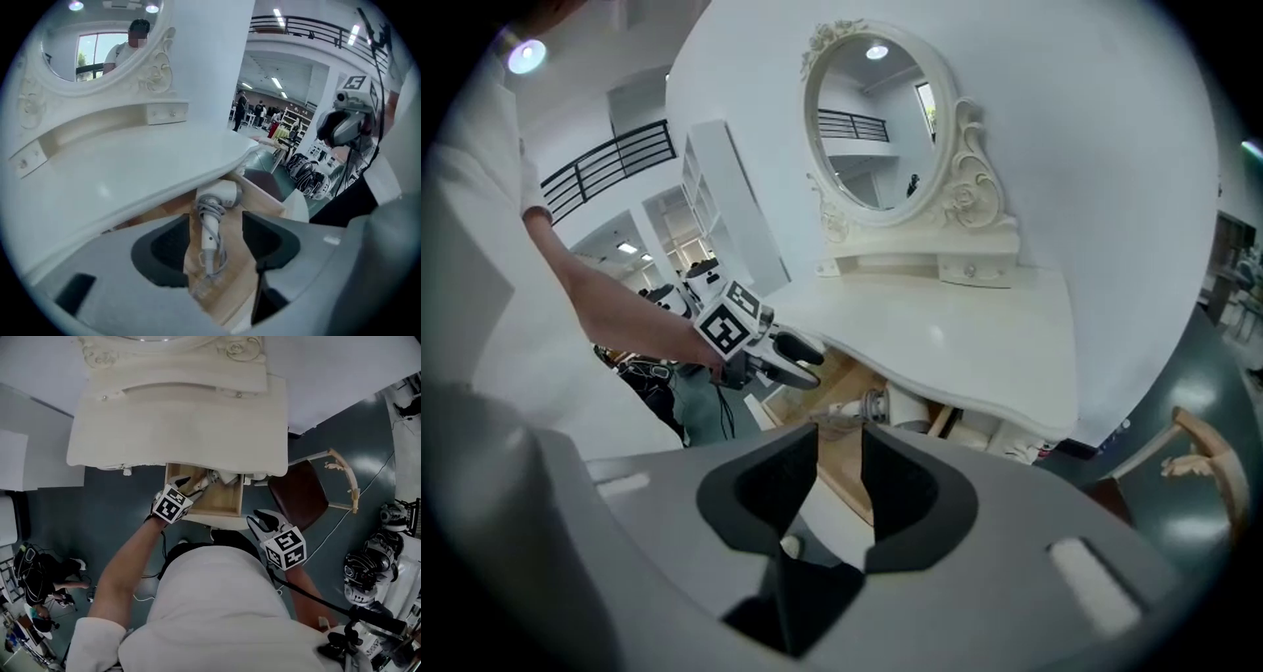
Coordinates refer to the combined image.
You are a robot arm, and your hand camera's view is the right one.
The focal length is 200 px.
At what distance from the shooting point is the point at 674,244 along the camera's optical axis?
309.8 cm

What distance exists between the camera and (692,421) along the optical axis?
146.6 centimetres

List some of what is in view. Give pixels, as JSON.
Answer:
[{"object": "mirror", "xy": [876, 115]}]

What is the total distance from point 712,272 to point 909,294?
2622 mm

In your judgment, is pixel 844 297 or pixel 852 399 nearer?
pixel 852 399

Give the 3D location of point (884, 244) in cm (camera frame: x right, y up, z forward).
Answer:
(13.0, 26.6, 58.4)

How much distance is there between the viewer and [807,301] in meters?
0.674

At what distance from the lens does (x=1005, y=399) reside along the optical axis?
0.662 feet

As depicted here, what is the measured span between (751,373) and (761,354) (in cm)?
4.6

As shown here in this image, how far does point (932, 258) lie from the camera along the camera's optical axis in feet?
1.681

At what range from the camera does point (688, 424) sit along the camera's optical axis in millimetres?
1448

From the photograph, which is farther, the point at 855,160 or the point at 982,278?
the point at 855,160

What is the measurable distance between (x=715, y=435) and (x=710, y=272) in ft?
6.399

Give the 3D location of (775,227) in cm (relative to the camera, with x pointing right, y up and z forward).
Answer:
(-45.0, 68.6, 120.8)

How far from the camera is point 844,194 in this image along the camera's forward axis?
0.655 metres

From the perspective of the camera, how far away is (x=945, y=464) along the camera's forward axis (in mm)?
57

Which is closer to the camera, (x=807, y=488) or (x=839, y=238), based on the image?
(x=807, y=488)

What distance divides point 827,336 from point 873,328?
112 mm
